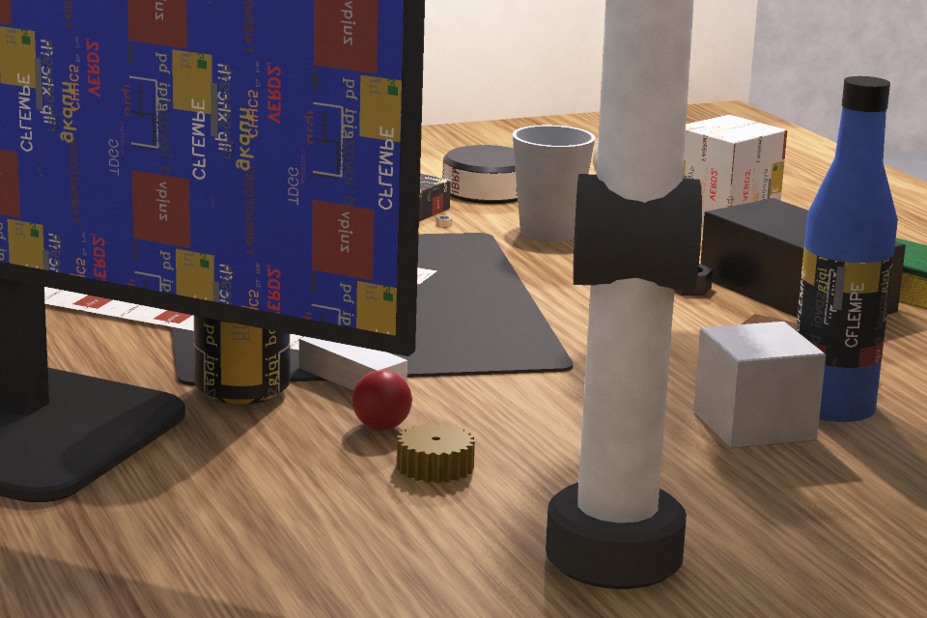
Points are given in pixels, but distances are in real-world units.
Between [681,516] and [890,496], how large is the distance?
7.21 inches

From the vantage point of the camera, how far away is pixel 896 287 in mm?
1525

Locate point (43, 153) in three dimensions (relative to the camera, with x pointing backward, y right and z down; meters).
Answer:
(-1.177, -0.256, -0.095)

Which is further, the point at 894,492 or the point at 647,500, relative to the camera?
the point at 894,492

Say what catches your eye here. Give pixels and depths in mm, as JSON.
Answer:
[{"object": "box", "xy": [734, 160], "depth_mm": 1692}, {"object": "bottle", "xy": [851, 257], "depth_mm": 1282}]

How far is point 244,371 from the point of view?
1.295 m

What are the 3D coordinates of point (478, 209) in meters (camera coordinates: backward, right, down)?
(-1.760, 0.014, -0.091)

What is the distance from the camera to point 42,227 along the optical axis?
47.04 inches

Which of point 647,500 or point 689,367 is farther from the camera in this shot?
point 689,367

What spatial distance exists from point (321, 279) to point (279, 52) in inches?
5.27

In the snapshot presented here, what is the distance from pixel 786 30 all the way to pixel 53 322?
13.192 feet

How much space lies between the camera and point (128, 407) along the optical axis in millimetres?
1278

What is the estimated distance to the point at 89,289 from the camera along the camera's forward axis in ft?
3.923

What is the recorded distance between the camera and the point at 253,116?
111.0cm

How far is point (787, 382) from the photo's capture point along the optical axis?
1.268 m

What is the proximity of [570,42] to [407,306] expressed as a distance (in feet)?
3.337

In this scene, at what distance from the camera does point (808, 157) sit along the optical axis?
196.6 cm

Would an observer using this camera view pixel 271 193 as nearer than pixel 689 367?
Yes
